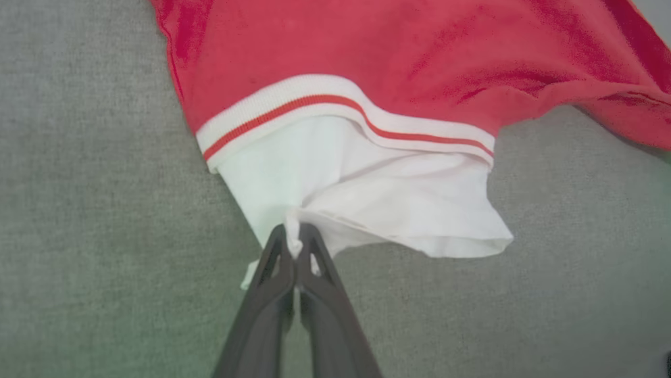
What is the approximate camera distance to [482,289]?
18.7 cm

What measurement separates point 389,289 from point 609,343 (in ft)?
0.52

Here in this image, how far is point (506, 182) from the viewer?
21.0cm

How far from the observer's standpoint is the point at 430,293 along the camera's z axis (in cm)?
17.4

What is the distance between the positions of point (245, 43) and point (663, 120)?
321 mm

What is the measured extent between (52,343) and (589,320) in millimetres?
279

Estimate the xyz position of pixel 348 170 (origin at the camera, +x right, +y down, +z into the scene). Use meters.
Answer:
(0.006, -0.009, 0.156)

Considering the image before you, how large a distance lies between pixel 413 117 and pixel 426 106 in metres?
0.01

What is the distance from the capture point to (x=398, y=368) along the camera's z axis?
16.1cm

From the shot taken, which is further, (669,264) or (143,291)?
(669,264)

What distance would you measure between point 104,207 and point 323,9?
13.7 centimetres

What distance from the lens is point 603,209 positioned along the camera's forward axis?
0.784ft

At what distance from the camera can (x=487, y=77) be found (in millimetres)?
209

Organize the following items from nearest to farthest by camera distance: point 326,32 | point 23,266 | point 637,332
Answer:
point 23,266 → point 326,32 → point 637,332

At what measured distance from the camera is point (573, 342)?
0.20 meters

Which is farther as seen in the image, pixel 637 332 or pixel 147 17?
pixel 637 332

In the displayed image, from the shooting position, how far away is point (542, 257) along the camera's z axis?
208 millimetres

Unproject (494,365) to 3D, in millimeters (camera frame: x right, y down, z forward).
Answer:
(82, 92, 181)

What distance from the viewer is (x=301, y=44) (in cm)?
15.3

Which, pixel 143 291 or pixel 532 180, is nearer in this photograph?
pixel 143 291

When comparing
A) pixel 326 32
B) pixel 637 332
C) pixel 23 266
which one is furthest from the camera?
pixel 637 332

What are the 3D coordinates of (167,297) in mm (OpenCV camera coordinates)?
(-68, 44, 130)

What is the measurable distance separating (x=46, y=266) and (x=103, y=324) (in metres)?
0.03
